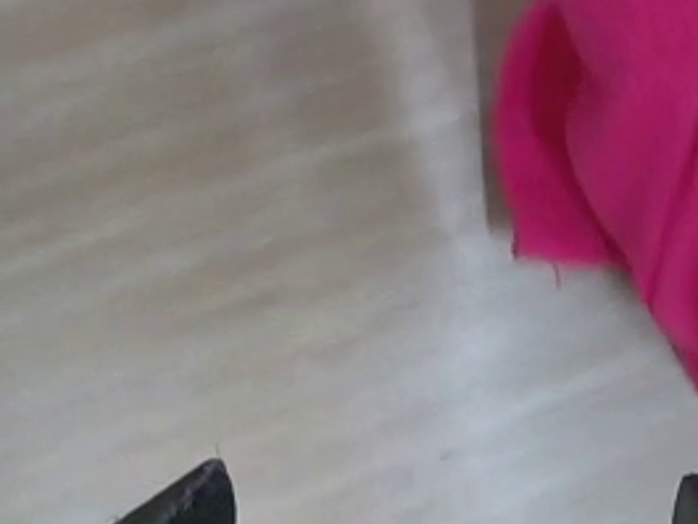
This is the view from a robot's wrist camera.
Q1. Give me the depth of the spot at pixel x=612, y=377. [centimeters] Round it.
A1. That's 25 cm.

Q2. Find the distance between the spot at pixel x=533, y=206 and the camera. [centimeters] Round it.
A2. Estimated at 23 cm.

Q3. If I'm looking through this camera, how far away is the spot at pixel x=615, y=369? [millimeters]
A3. The camera is 253 mm from the spot at pixel x=615, y=369.

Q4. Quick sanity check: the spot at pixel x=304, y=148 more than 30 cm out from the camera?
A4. Nope

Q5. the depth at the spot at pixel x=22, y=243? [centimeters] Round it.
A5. Around 23 cm.

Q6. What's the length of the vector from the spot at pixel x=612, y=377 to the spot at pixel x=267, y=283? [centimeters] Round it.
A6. It's about 9 cm.

